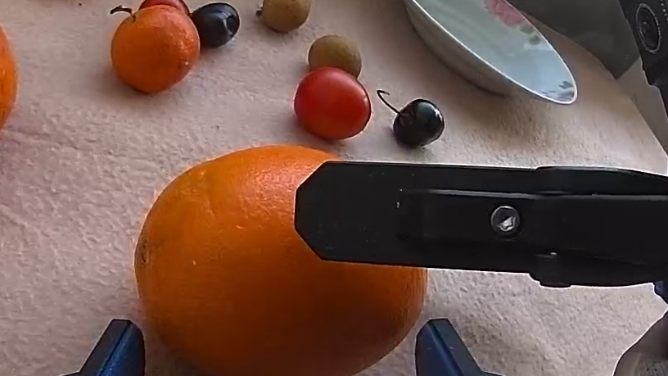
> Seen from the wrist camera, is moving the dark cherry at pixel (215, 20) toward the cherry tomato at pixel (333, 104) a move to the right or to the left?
right
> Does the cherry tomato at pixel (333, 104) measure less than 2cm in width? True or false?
false
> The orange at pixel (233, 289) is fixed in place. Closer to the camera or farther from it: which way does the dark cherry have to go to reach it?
closer
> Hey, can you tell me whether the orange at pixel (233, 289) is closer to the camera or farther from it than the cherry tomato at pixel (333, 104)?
closer
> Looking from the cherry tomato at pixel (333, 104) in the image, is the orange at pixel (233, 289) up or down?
down
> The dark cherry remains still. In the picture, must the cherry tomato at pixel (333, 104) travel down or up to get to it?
up
